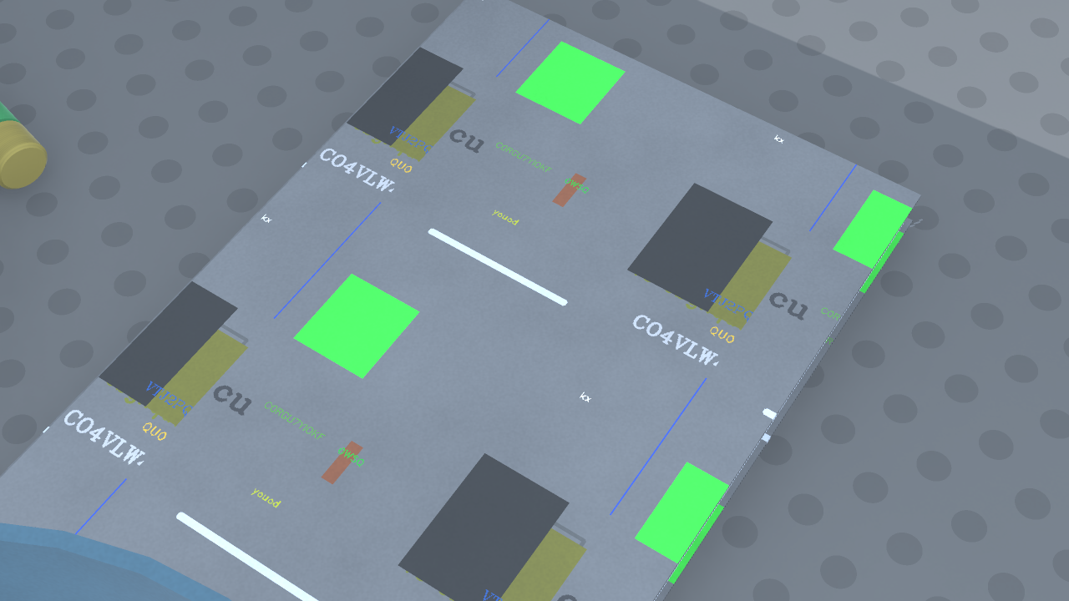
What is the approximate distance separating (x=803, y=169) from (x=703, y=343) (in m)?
0.061

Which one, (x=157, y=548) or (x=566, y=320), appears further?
(x=566, y=320)

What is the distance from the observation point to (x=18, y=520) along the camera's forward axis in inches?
13.19

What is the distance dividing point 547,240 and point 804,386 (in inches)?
2.85

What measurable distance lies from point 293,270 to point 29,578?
13.6cm

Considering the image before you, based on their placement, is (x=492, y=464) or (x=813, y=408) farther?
(x=813, y=408)

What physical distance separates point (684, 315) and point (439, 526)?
8.0 centimetres

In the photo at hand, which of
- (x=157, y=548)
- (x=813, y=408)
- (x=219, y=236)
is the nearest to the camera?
(x=157, y=548)

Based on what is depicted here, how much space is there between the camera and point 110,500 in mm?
338

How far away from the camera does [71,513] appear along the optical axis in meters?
0.336

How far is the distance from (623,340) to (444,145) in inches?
2.96

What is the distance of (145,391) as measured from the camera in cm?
35.4

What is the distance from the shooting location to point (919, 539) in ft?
1.136

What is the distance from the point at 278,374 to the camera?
1.172 feet

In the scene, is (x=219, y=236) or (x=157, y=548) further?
(x=219, y=236)

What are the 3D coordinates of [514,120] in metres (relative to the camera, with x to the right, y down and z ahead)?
(-0.005, -0.047, 0.403)

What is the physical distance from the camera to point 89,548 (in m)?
0.240

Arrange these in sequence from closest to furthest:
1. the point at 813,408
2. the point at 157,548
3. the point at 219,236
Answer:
the point at 157,548 < the point at 813,408 < the point at 219,236

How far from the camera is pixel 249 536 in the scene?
0.333 m

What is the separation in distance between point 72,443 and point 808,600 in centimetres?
16.9

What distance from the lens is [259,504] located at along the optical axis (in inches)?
13.29

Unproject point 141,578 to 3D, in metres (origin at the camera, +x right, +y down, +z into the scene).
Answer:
(-0.062, 0.044, 0.239)

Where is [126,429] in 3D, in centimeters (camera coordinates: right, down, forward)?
(-9.3, 2.9, 34.8)
